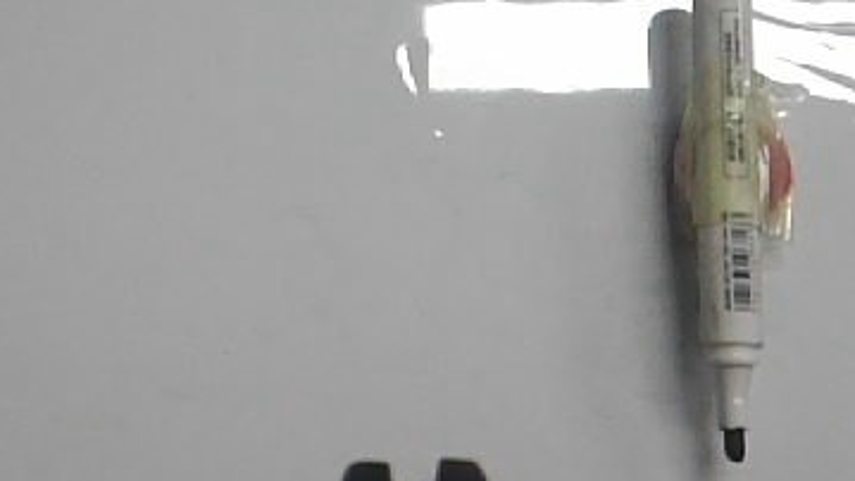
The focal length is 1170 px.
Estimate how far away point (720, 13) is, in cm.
29.9
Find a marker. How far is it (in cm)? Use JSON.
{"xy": [725, 127], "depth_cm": 29.2}
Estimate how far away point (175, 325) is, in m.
0.299
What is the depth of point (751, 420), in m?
0.296
